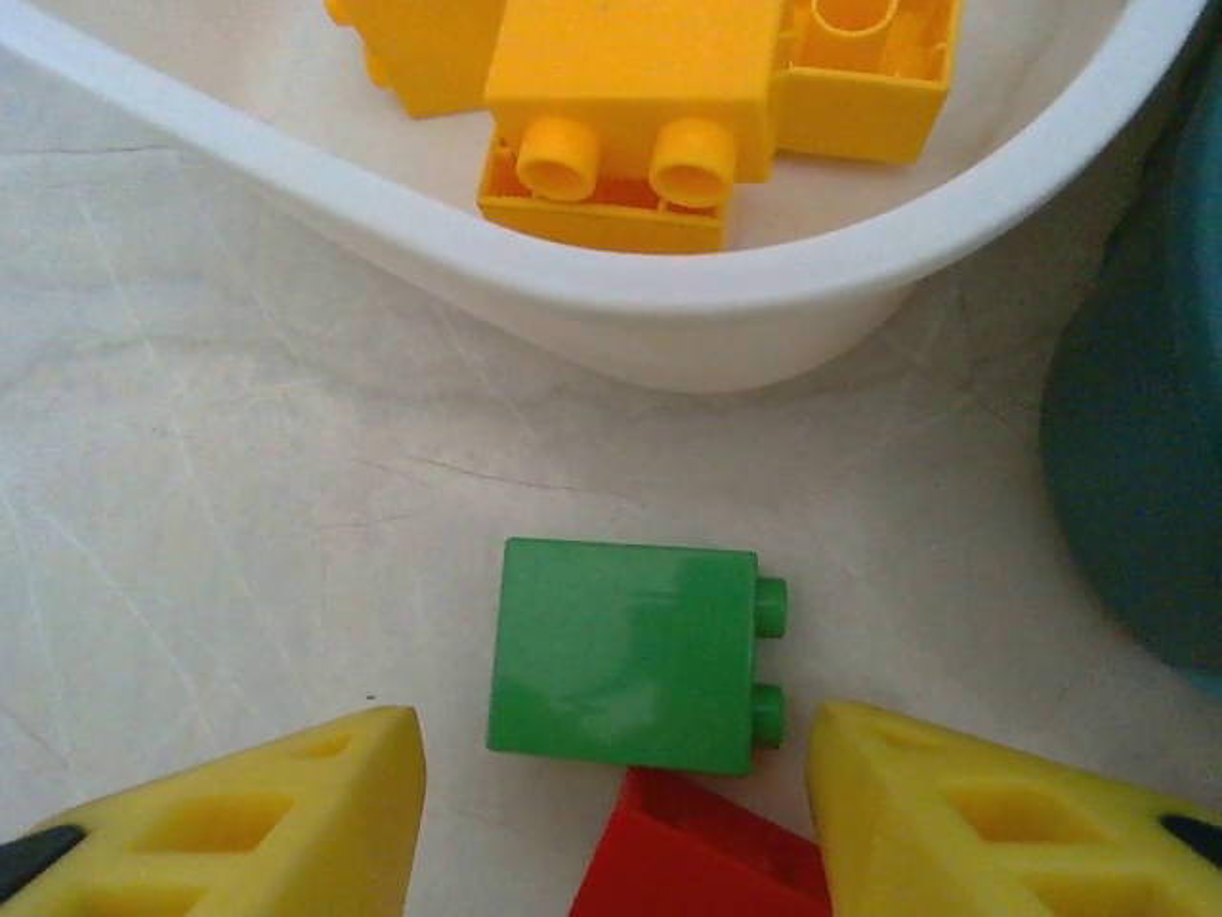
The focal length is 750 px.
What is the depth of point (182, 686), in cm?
13.5
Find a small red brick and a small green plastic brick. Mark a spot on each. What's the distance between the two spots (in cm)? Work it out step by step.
Small red brick: pixel (697, 851), depth ~ 9.7 cm
Small green plastic brick: pixel (621, 640), depth ~ 11.0 cm
Offset across the image ~ 2.6 cm
Depth offset = 11.0 - 9.7 = 1.3 cm
Distance = sqrt(offset across the image**2 + depth offset**2) = sqrt(2.6**2 + 1.3**2) = 2.9 cm
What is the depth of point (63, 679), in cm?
13.8
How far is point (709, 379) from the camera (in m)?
0.12
